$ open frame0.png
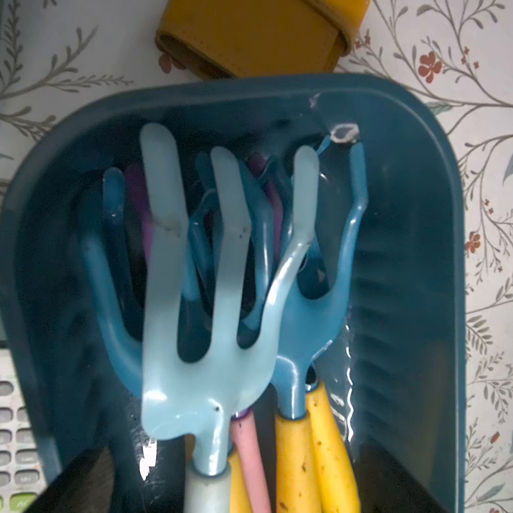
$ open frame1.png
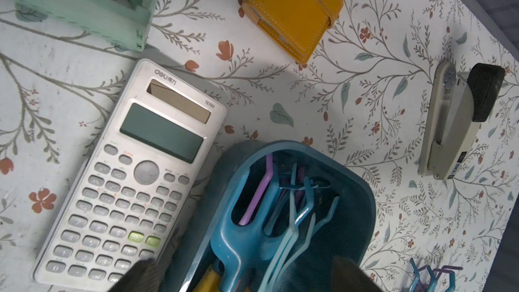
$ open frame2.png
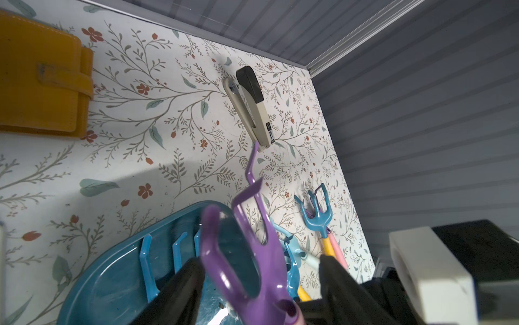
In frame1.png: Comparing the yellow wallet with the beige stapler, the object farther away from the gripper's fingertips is the beige stapler.
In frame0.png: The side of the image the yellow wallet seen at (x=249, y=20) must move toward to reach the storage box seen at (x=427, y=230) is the right.
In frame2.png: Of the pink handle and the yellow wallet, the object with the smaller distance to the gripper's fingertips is the yellow wallet.
